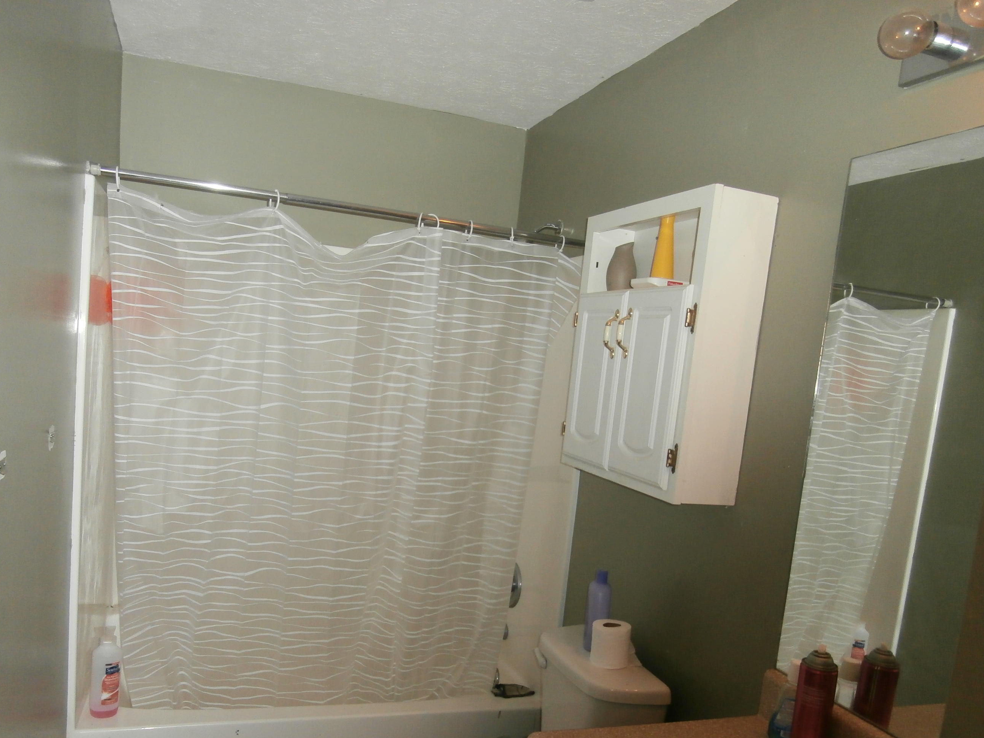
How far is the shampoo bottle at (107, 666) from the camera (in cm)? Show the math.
Opposite edges: (109, 627), (102, 717)
Real size ≈ 27.2 cm
Size in the image = √((109 − 102)² + (717 − 627)²) = 90 px
Focal length ≈ 790 px
Depth = focal length × real size ÷ size in the image = 790 × 27.2 ÷ 90 = 238.8 cm
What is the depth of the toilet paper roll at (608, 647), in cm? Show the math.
Opposite edges: (610, 619), (610, 669)
Real size ≈ 13.5 cm
Size in the image = 669 − 619 = 50 px
Depth = focal length × real size ÷ size in the image = 790 × 13.5 ÷ 50 = 213.3 cm
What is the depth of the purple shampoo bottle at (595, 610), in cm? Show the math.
Opposite edges: (598, 570), (590, 650)
Real size ≈ 23.0 cm
Size in the image = √((598 − 590)² + (650 − 570)²) = 80 px
Depth = focal length × real size ÷ size in the image = 790 × 23.0 ÷ 80 = 227.1 cm
